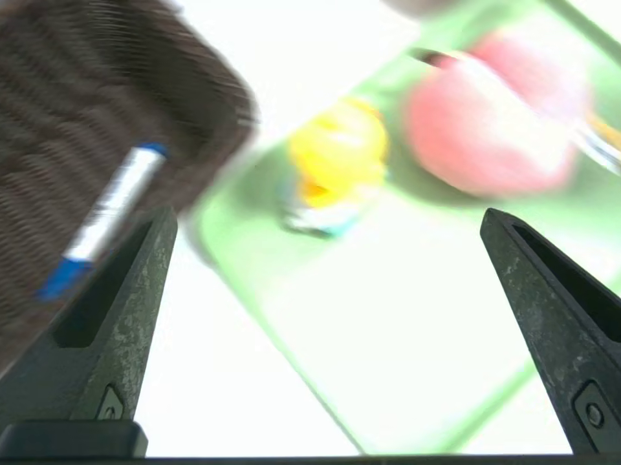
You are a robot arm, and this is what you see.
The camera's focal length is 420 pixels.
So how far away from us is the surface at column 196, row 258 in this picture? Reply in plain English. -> The distance from the camera to the surface at column 196, row 258 comes out to 13.4 in.
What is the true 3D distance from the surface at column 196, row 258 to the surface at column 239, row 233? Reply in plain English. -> Straight-line distance, the surface at column 196, row 258 to the surface at column 239, row 233: 1.6 in.
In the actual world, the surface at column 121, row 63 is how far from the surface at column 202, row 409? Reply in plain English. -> From the surface at column 121, row 63 to the surface at column 202, row 409 it is 11.3 in.
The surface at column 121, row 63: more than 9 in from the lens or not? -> yes
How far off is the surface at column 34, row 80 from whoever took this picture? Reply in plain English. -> Looking through the camera, the surface at column 34, row 80 is about 12.3 in away.
